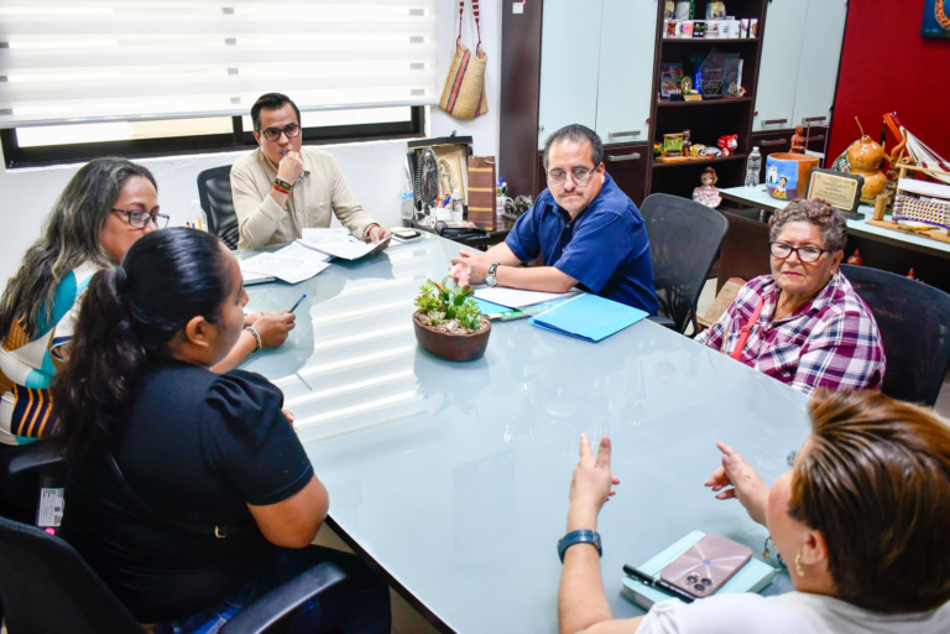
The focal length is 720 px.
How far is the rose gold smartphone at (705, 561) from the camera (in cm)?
107.5
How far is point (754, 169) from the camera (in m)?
4.45
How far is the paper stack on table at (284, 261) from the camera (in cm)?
255.3
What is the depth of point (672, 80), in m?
4.58
